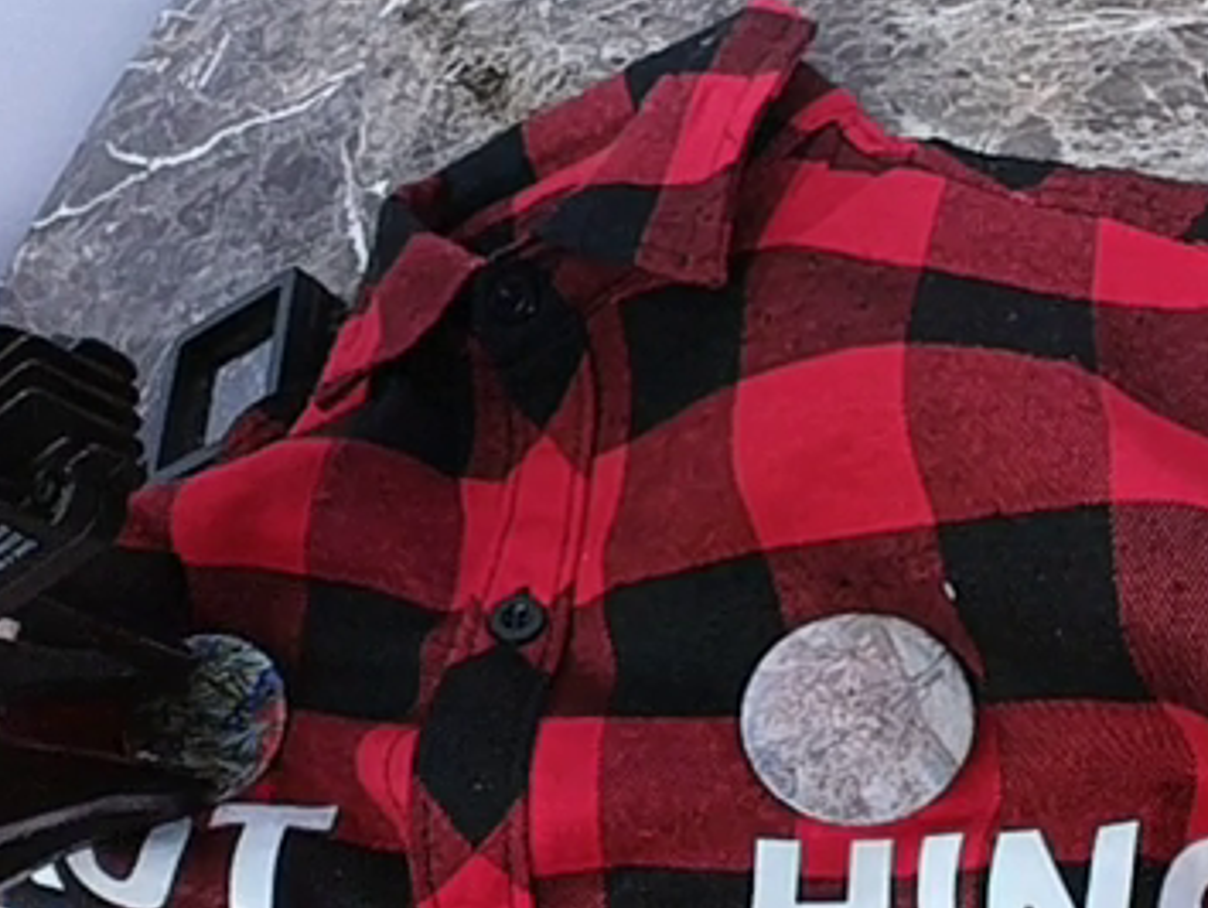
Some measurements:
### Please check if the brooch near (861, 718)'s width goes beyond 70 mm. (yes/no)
No.

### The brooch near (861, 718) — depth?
The depth is 0.214 m.

